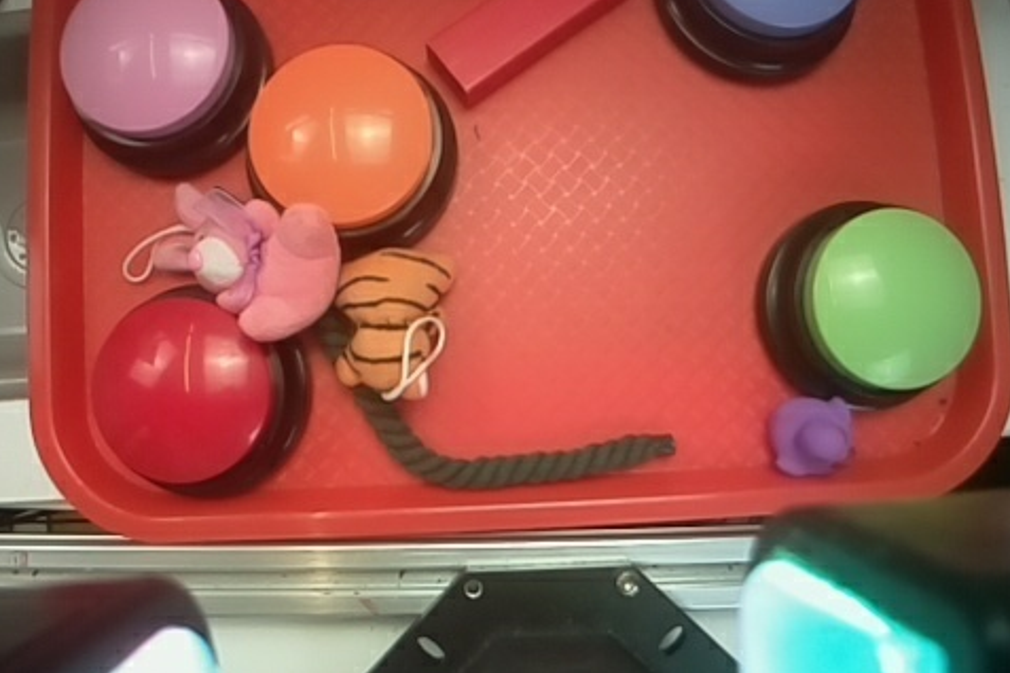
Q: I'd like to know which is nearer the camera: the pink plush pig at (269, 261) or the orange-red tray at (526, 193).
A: pink plush pig
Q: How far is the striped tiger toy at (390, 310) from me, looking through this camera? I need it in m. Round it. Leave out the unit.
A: 0.27
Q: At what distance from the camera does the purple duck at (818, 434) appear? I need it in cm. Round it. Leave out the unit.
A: 29
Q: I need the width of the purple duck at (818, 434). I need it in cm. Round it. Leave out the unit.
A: 3
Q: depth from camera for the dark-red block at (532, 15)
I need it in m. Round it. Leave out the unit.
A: 0.30
